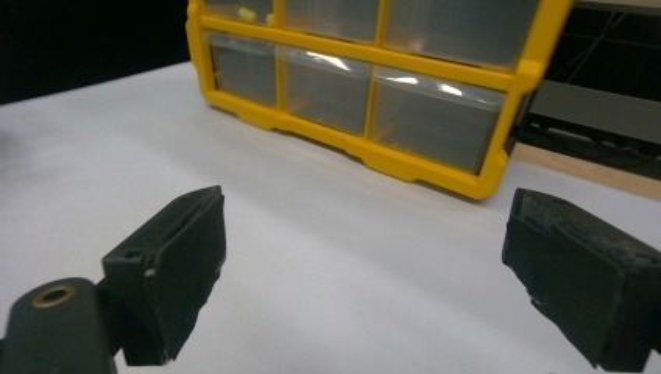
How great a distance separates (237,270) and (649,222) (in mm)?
366

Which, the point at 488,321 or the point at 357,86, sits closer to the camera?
the point at 488,321

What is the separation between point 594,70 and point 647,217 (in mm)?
1415

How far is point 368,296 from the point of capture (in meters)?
0.233

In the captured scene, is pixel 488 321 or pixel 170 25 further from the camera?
pixel 170 25

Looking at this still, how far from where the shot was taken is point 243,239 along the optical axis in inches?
10.77

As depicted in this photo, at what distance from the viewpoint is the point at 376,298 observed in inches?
9.16

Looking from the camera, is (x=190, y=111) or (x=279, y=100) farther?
(x=190, y=111)

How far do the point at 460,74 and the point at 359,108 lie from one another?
109 millimetres

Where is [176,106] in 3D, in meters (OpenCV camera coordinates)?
(-0.218, -0.114, 0.481)

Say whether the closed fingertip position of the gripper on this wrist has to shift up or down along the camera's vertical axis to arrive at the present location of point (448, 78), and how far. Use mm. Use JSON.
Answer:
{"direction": "up", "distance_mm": 96}

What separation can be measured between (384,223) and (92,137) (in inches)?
14.06

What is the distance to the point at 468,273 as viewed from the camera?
254 millimetres

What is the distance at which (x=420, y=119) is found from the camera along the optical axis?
1.050ft

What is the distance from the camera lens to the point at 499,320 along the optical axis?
0.222 meters

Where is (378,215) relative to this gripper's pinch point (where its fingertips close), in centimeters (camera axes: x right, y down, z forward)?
(3.4, 2.0, 19.1)

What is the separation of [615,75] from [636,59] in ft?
0.251

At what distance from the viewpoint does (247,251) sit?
26.3cm

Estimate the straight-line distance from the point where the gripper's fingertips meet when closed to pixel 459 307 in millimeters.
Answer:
160

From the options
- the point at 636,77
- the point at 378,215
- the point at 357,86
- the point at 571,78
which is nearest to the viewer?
the point at 378,215

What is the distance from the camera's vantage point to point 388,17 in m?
0.295

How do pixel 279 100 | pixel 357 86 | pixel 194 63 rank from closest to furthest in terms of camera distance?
1. pixel 357 86
2. pixel 279 100
3. pixel 194 63

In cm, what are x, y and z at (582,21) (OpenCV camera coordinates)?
(100.2, -65.8, 133.5)

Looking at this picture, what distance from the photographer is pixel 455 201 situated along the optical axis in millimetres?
324

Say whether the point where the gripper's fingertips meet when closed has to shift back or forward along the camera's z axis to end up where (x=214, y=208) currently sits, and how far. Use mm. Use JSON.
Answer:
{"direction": "back", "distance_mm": 28}

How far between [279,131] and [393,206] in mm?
189

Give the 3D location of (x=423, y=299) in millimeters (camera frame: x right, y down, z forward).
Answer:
(64, 78, 233)
